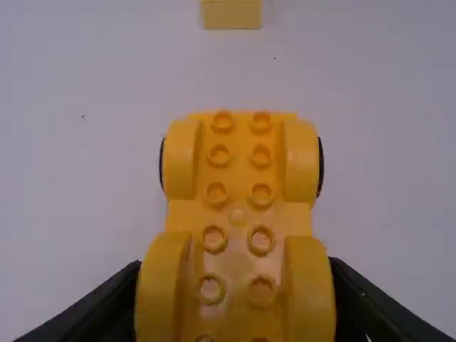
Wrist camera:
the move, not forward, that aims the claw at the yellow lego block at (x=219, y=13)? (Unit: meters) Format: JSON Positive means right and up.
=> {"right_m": -0.009, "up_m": 0.085}
